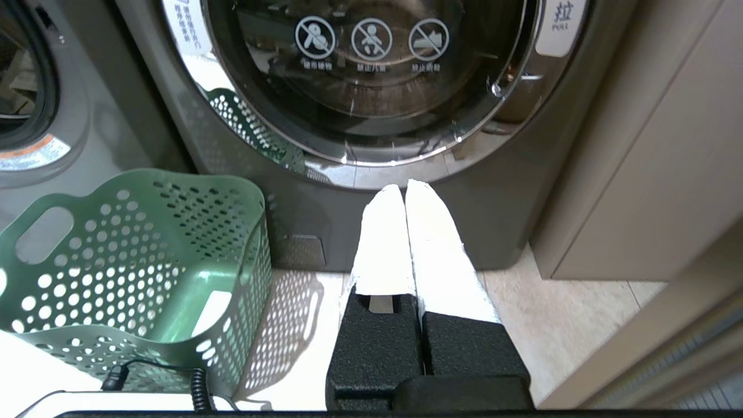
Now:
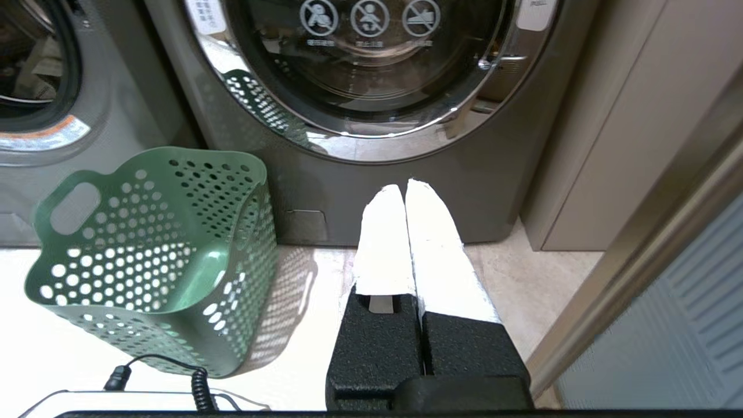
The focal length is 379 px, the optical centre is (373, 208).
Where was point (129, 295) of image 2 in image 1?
[110, 322]
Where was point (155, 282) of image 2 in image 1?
[140, 306]
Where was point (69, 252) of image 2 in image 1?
[39, 282]
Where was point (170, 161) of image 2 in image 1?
[154, 182]
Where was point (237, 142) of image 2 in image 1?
[227, 164]
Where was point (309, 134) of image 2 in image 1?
[303, 158]
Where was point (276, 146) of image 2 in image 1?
[268, 171]
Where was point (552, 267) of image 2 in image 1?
[563, 297]
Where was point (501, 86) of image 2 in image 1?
[515, 109]
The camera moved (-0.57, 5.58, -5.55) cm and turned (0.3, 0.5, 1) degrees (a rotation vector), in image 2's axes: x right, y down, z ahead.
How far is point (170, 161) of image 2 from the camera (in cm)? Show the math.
Match in image 1: (154, 182)
Lens distortion: small
Corrected for the turn = (154, 182) rotated by (-0.3, -0.5, -1) degrees = (149, 188)
Disparity in y = 188 - 161 = 27 px
Pixels from centre = 188 - 208 = -20 px
Depth = (focal length * move down - pixels from centre * move ahead) / disparity = (379 * 5.58 - (-20) * (-5.55)) / 27 = (2114.82 - 111) / 27 = 2003.82 / 27 = 74.2 cm
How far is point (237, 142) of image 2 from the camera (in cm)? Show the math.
Match in image 1: (227, 164)
Lens distortion: small
Corrected for the turn = (227, 164) rotated by (-0.3, -0.5, -1) degrees = (223, 168)
Disparity in y = 168 - 142 = 26 px
Pixels from centre = 168 - 208 = -40 px
Depth = (focal length * move down - pixels from centre * move ahead) / disparity = (379 * 5.58 - (-40) * (-5.55)) / 26 = (2114.82 - 222) / 26 = 1892.82 / 26 = 72.8 cm
